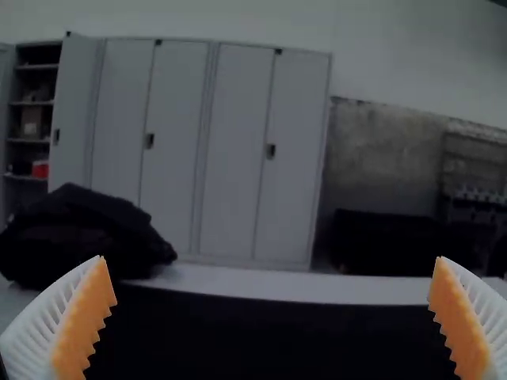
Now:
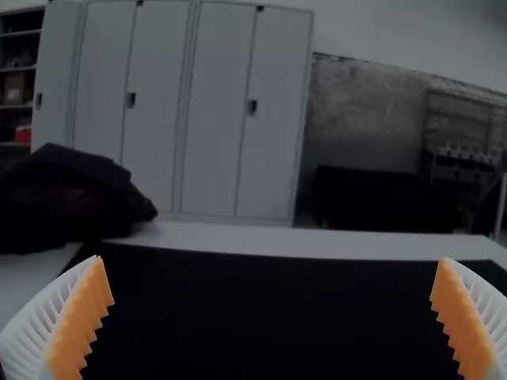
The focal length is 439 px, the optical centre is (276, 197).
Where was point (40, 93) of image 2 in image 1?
[57, 129]
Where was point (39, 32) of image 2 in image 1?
[56, 67]
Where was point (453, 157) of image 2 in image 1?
[470, 199]
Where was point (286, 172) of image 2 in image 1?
[304, 216]
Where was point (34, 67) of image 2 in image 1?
[51, 103]
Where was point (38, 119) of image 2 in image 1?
[55, 156]
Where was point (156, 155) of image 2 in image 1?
[174, 197]
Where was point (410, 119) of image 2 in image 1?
[427, 163]
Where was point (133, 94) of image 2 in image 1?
[151, 135]
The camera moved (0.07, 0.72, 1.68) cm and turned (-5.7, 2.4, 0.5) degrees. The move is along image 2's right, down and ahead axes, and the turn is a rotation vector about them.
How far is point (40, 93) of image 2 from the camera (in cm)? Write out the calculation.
Match in image 1: (57, 129)
Lens distortion: too large to triangulate
Depth: about 282.6 cm
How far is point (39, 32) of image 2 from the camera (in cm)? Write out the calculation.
Match in image 1: (56, 67)
Lens distortion: too large to triangulate
Depth: about 320.7 cm
